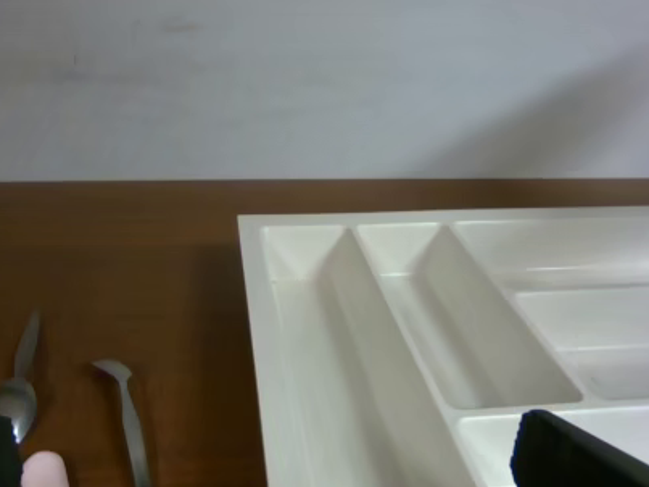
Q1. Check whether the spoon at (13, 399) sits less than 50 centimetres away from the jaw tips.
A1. Yes

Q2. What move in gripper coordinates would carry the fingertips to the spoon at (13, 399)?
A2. Left: 15.2 centimetres, down: 13.9 centimetres, forward: 16.7 centimetres

